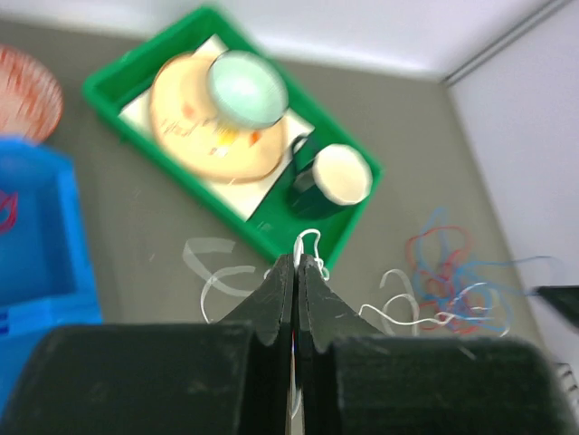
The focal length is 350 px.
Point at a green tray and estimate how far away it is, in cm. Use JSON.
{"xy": [272, 230], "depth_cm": 51.6}
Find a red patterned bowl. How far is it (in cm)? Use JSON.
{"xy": [31, 92], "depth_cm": 39.3}
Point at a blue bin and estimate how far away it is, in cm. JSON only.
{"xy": [47, 278], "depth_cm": 37.0}
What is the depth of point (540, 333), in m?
0.760
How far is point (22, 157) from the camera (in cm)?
31.3
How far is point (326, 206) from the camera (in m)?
0.468
